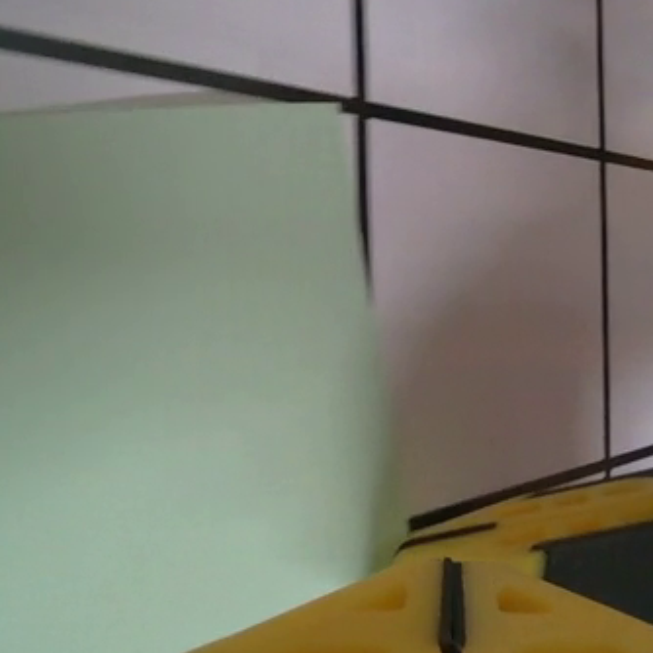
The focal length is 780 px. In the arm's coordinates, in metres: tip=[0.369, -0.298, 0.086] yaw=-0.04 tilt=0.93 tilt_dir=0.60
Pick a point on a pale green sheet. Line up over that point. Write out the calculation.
Pale green sheet: pixel (108, 321)
Where the gripper would land: (161, 506)
Error right in the picture ≈ -0.010 m
Error up in the picture ≈ 0.035 m
Picture right, in the arm's axes = (cos(yaw), sin(yaw)) = (cos(-0.04), sin(-0.04)) = (0.999, -0.040)
Picture up, in the arm's axes = (-sin(yaw), cos(yaw)) = (0.040, 0.999)
Move = error right * picture right + error up * picture up = -0.010 * (0.999, -0.040) + 0.035 * (0.040, 0.999) = (-0.009, 0.035) m
Goal = tip + move = (0.369, -0.298) + (-0.009, 0.035) = (0.360, -0.263) m
Distance to move = sqrt((-0.009)^2 + 0.035^2) = 0.036 m
Lined up already (within 0.02 m)? 0.036 >= 0.02, so no
